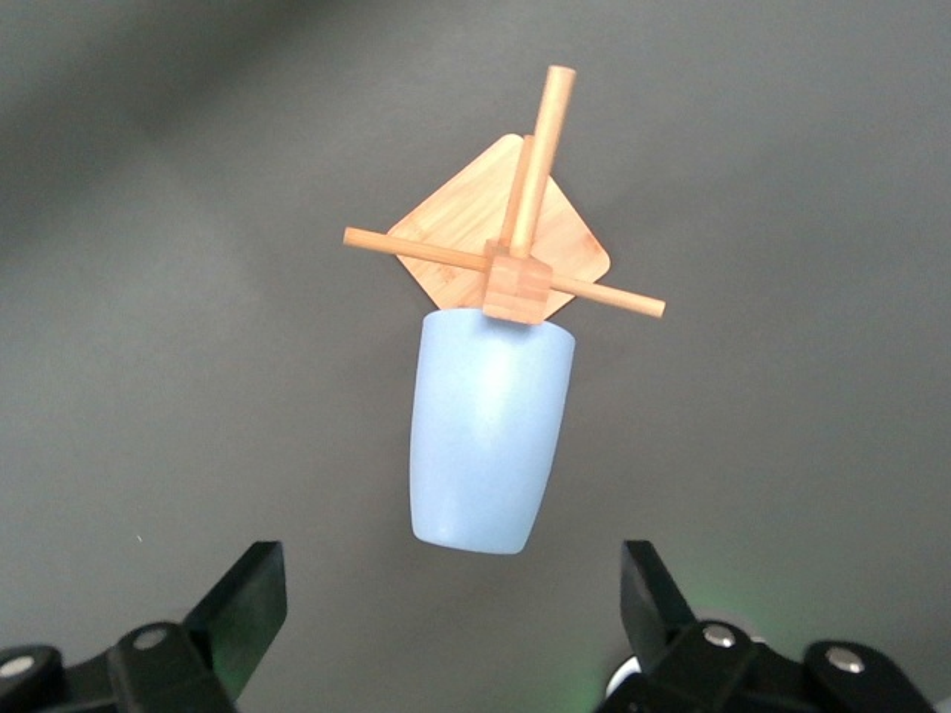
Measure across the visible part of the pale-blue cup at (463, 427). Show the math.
Physical size ~ 7.0 cm
Edges: (411, 420), (556, 442)
Size in pixels = sqrt((556 - 411)**2 + (442 - 420)**2) = 147 px
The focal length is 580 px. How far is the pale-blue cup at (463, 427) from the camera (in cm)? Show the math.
Depth = focal length * physical size / size in pixels = 580 * 7.0 / 147 = 27.6 cm
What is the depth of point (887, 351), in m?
0.588
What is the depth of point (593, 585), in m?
0.645
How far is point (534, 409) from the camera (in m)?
0.264
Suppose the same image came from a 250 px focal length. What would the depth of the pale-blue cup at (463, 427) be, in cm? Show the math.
Depth = focal length * physical size / size in pixels = 250 * 7.0 / 147 = 11.9 cm
